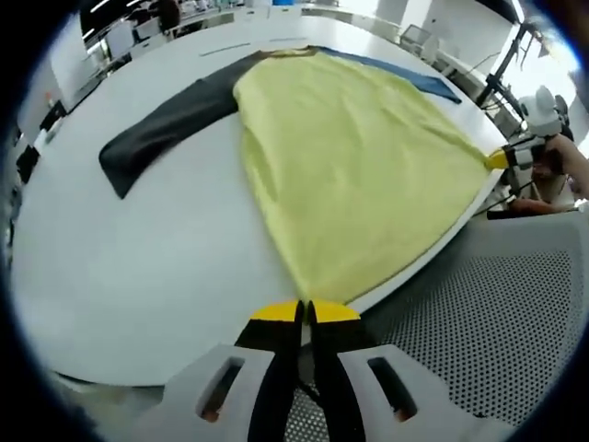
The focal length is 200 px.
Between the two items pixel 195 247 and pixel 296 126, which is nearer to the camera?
pixel 195 247

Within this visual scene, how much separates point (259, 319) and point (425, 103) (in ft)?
1.273

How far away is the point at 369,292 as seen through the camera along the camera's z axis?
0.132 m

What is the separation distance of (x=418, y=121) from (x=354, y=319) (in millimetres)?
279

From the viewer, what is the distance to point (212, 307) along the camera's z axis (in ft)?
0.398

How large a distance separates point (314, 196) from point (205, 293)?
0.116 meters

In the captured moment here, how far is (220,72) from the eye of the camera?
24.7 centimetres

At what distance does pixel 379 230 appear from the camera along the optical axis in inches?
5.98

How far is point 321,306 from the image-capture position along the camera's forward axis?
0.328 feet

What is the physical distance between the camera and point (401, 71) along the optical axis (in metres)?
0.324

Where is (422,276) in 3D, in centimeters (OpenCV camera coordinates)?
(10.3, 5.0, 14.0)

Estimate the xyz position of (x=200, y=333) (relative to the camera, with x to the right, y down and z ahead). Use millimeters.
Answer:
(-76, 85, 111)

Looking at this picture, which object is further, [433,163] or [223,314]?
[433,163]

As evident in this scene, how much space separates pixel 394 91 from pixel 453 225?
243mm

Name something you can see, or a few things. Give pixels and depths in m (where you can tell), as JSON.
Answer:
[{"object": "white table", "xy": [137, 268]}, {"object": "dark grey sleeve", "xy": [165, 129], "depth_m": 0.181}, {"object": "long-sleeved shirt", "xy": [359, 167], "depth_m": 0.178}]

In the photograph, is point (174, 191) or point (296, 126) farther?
point (296, 126)

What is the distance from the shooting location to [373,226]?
15.3 cm

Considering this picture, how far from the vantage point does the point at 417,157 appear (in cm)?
19.5
